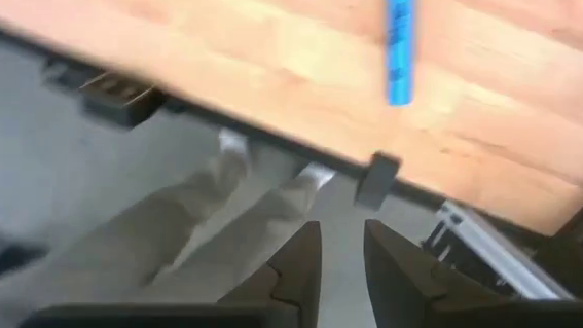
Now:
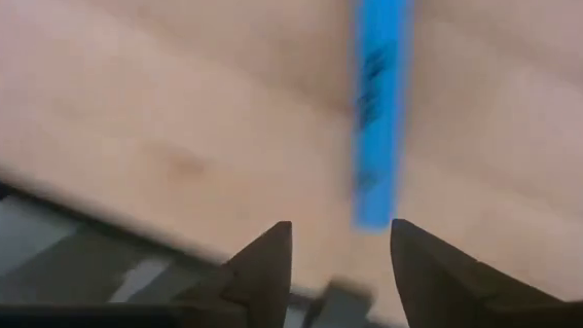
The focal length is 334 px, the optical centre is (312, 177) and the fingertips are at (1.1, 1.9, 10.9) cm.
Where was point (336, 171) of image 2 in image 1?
[376, 76]
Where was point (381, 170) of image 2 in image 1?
[402, 69]
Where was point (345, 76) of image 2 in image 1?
[380, 21]
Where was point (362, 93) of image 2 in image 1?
[390, 28]
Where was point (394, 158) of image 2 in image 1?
[410, 64]
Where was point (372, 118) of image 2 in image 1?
[395, 41]
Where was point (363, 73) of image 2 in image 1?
[391, 17]
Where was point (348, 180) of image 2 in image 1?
[383, 82]
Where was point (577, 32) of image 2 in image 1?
out of view
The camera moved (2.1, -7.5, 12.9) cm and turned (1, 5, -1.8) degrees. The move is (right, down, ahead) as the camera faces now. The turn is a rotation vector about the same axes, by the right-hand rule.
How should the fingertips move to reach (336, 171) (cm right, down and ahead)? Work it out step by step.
Same point in image 1: (376, 76)
Lens distortion: small
With the camera's turn undone = (376, 76) rotated by (-1, -5, 1.8) degrees = (349, 85)
Shift in y = 85 - 171 = -86 px
Pixels from centre = 85 - 177 = -92 px
Depth = (focal length * move down - pixels from centre * move ahead) / shift = (334 * (-7.5) - (-92) * 12.9) / (-86) = (-2505 - (-1186.8)) / (-86) = -1318.2 / (-86) = 15.3 cm
Right of the camera = (x - centre x) * depth / focal length = (336 - 312) * 15.3 / 334 = 1.1 cm
Down from the camera = (y - centre y) * depth / focal length = (171 - 177) * 15.3 / 334 = -0.3 cm
Offset = (right, down, depth) - fingertips = (1.1, -0.3, 15.3) - (1.1, 1.9, 10.9) = (0.0, -2.2, 4.4) cm
Would closing now pinch that exact spot? no
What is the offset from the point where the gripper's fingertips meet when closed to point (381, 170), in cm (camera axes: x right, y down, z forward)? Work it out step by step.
Same point in image 1: (402, 69)
Lens distortion: small
With the camera's turn undone = (402, 69) rotated by (-1, -5, 1.8) degrees = (374, 80)
Shift in y = 80 - 170 = -90 px
Pixels from centre = 80 - 177 = -97 px
Depth = (focal length * move down - pixels from centre * move ahead) / shift = (334 * (-7.5) - (-97) * 12.9) / (-90) = (-2505 - (-1251.3)) / (-90) = -1253.7 / (-90) = 13.9 cm
Right of the camera = (x - centre x) * depth / focal length = (381 - 312) * 13.9 / 334 = 2.9 cm
Down from the camera = (y - centre y) * depth / focal length = (170 - 177) * 13.9 / 334 = -0.3 cm
Offset = (right, down, depth) - fingertips = (2.9, -0.3, 13.9) - (1.1, 1.9, 10.9) = (1.8, -2.2, 3.0) cm
Would closing now pinch that exact spot? no
